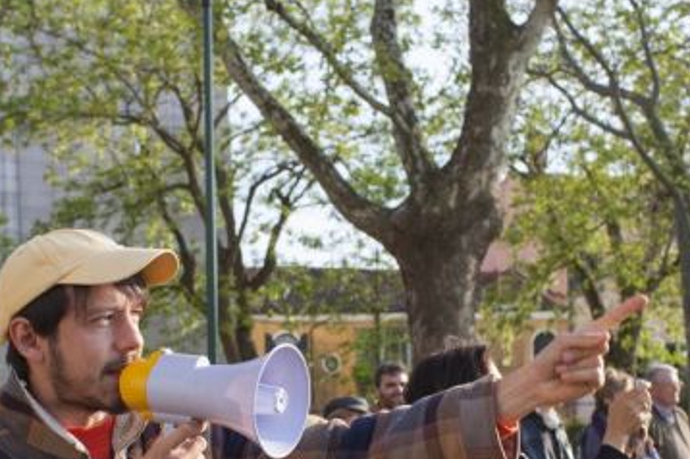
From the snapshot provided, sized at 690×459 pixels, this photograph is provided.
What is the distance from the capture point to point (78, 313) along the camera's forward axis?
260 centimetres

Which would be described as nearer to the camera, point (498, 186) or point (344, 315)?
point (498, 186)

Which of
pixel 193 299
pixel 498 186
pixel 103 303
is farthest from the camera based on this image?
pixel 193 299

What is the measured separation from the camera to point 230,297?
87.2 ft

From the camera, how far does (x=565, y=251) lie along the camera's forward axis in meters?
30.6

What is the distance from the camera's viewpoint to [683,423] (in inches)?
438

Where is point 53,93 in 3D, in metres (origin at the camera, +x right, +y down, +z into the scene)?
(-5.03, -2.35, 23.77)

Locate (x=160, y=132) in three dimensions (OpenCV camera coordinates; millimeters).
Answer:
(-3513, -1860, 26460)

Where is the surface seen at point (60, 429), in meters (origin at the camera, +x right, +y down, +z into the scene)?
(-0.53, 0.37, 2.53)

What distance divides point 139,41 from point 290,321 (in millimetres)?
10113

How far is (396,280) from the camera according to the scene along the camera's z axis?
33.7 metres

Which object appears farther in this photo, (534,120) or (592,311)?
(592,311)

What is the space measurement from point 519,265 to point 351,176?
10274 mm

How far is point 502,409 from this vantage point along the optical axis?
277 centimetres

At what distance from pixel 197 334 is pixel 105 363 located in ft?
95.9

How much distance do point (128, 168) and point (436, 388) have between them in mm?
23514

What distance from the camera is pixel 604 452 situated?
13.2ft

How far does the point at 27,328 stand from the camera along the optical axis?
265 cm

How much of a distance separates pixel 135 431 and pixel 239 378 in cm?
48

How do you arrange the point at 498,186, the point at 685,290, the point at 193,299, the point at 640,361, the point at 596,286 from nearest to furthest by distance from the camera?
1. the point at 498,186
2. the point at 685,290
3. the point at 193,299
4. the point at 596,286
5. the point at 640,361

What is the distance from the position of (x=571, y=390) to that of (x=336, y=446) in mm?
556

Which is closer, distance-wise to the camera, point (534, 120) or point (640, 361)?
point (534, 120)

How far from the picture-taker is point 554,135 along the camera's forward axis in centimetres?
2712
